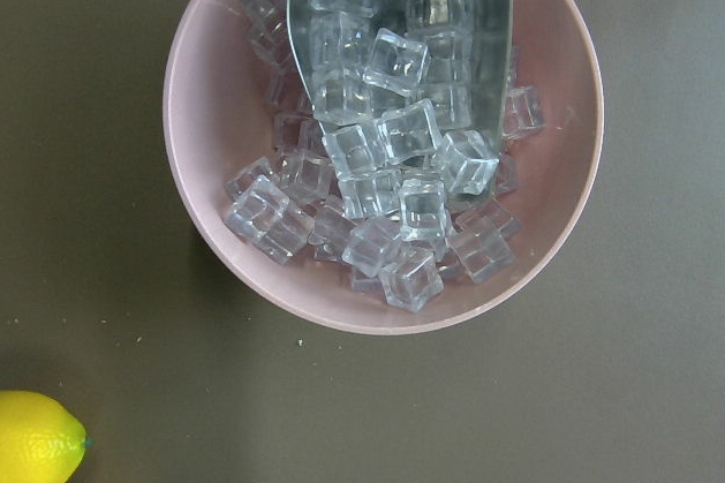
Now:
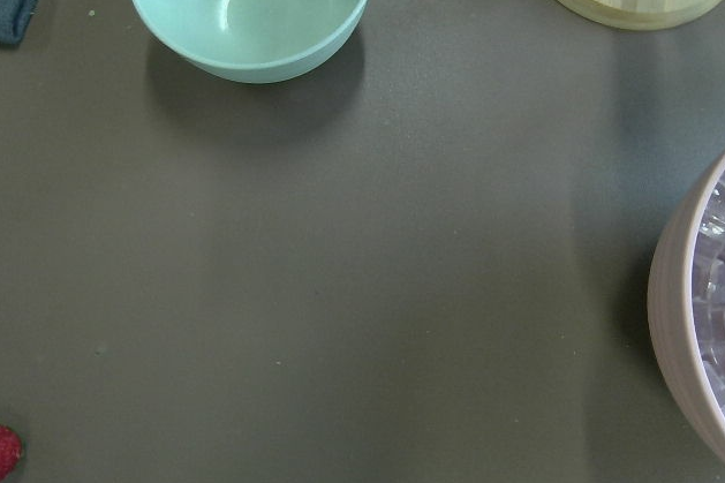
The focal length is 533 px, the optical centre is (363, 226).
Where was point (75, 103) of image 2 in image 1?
out of view
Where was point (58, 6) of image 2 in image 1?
out of view
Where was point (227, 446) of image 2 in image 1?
out of view
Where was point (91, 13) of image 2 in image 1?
out of view
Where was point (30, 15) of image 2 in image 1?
out of view
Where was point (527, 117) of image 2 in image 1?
out of view
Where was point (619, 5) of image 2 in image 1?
out of view
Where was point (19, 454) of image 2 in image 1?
out of view
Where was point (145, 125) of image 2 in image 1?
out of view
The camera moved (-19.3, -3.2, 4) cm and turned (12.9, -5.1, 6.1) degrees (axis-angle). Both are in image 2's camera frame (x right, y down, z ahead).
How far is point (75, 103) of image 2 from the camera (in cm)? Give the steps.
Match in image 1: out of view, so can't triangulate
Estimated depth ≈ 33.2 cm
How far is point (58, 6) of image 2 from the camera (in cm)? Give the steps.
Match in image 1: out of view, so can't triangulate
Estimated depth ≈ 34.5 cm
